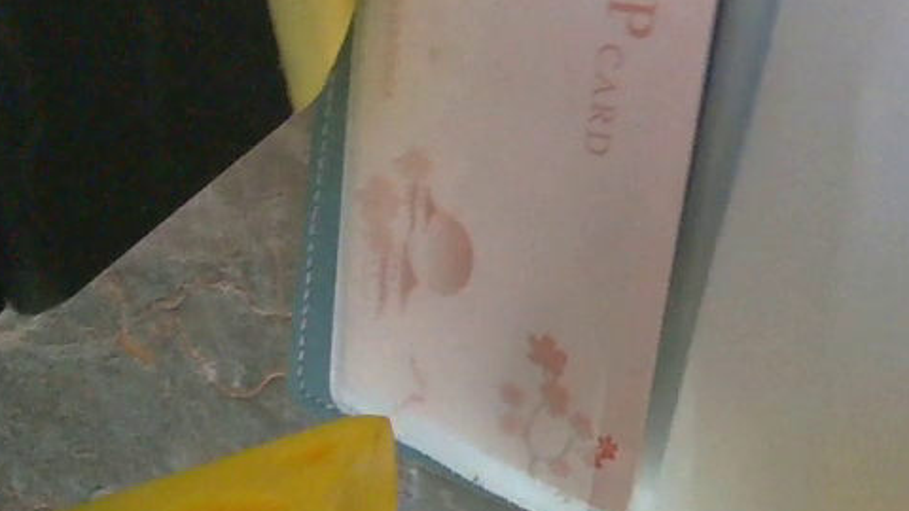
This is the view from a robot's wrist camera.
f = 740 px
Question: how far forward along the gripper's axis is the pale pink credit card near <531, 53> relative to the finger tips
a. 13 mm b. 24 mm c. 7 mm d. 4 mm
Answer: b.

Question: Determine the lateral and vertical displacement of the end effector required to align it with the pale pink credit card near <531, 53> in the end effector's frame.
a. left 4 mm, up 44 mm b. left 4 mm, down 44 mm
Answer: a.

